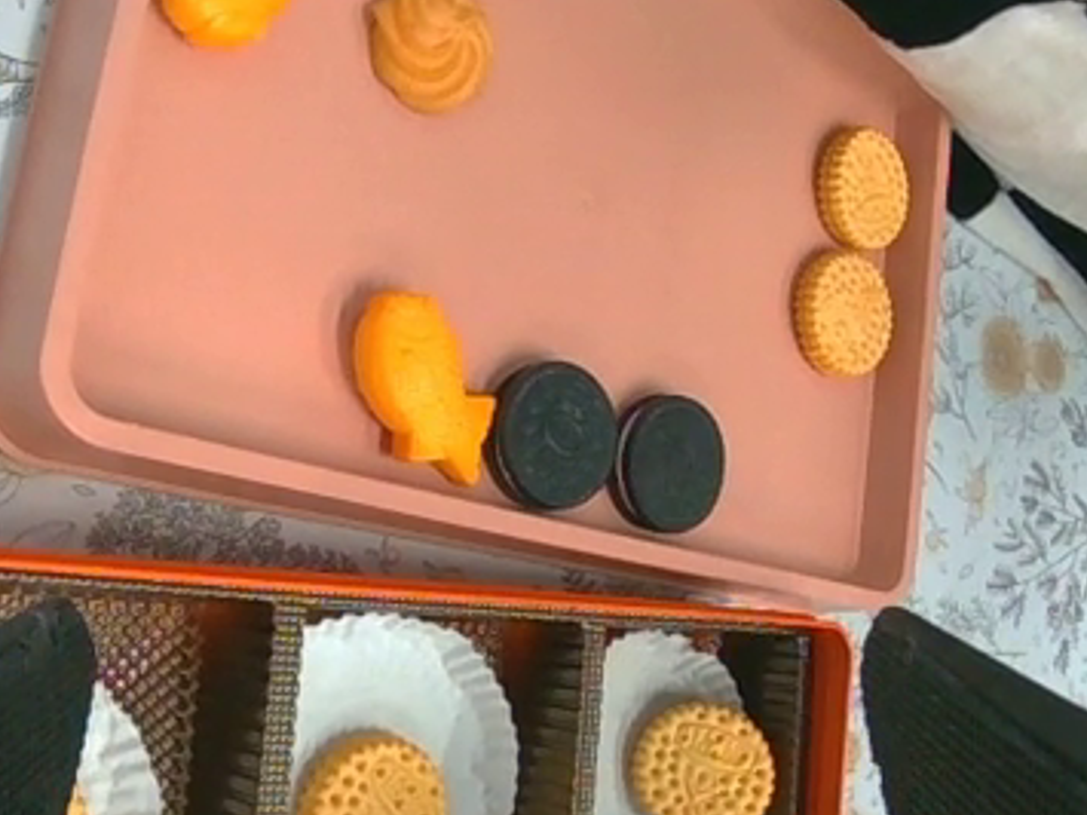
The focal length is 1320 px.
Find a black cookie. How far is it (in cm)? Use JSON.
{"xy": [552, 445], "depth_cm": 40.6}
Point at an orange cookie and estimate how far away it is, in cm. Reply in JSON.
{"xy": [840, 292], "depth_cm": 49.7}
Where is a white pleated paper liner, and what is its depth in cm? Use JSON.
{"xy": [399, 675], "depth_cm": 39.0}
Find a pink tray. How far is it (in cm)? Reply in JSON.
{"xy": [237, 191], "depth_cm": 36.0}
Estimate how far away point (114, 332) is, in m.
0.338
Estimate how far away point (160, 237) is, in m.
0.346
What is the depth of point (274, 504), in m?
0.370
